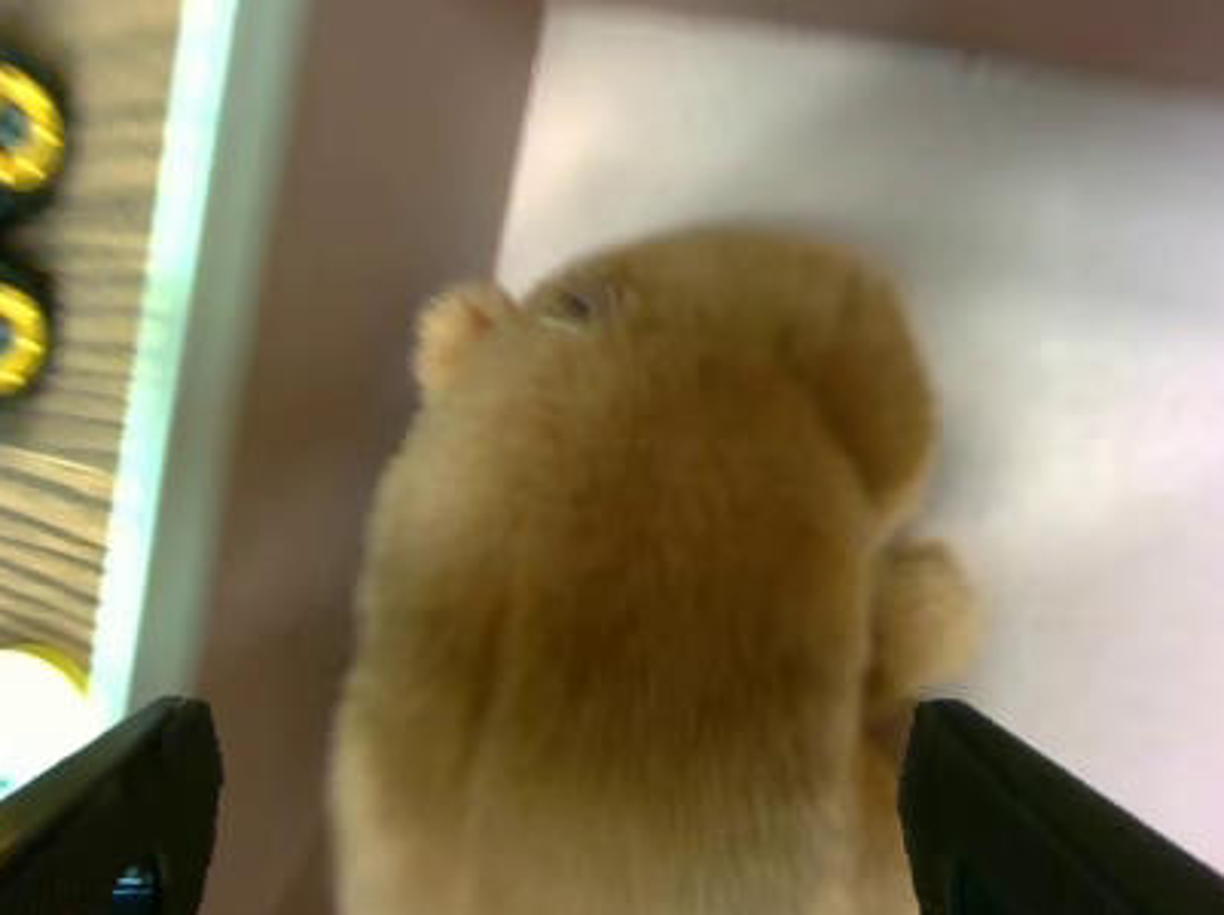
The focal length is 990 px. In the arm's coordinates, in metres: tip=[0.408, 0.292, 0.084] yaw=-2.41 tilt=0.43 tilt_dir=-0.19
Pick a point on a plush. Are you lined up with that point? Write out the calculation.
Plush: pixel (642, 587)
Where the gripper would land: (556, 738)
Error right in the picture ≈ 0.008 m
Error up in the picture ≈ 0.015 m
Picture right, in the arm's axes = (cos(yaw), sin(yaw)) = (cos(-2.41), sin(-2.41)) = (-0.744, -0.668)
Picture up, in the arm's axes = (-sin(yaw), cos(yaw)) = (0.668, -0.744)
Move = error right × picture right + error up × picture up = 0.008 × (-0.744, -0.668) + 0.015 × (0.668, -0.744) = (0.004, -0.017) m
New position = tip + move = (0.408, 0.292) + (0.004, -0.017) = (0.412, 0.275) m
Length of the move = √(0.004² + (-0.017)²) = 0.017 m
Lined up (within 0.02 m)? 0.017 < 0.02, so yes
